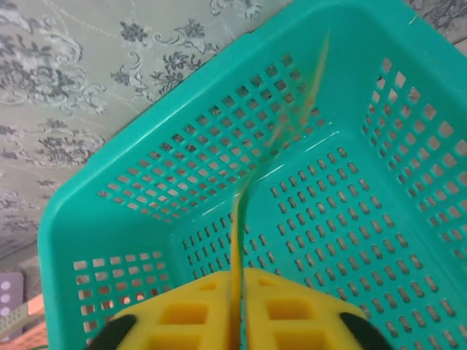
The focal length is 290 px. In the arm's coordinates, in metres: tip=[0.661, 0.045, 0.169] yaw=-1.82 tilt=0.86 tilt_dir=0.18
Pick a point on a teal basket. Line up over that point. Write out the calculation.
Teal basket: at (357, 215)
Going straight down, the gripper lands at: (320, 273)
Offset right in the image: about 0.031 m
Offset up in the image: about 0.040 m
Image right, in the arm's axes = (cos(yaw), sin(yaw)) = (cos(-1.82), sin(-1.82)) = (-0.247, -0.969)
Image up, in the arm's axes = (-sin(yaw), cos(yaw)) = (0.969, -0.247)
Move = offset right * image right + offset up * image up = 0.031 * (-0.247, -0.969) + 0.040 * (0.969, -0.247) = (0.031, -0.040) m
Target = tip + move = (0.661, 0.045) + (0.031, -0.040) = (0.692, 0.005) m
Distance to move = sqrt(0.031^2 + (-0.040)^2) = 0.051 m
Lined up before moving (within 0.02 m)? 0.051 >= 0.02, so no
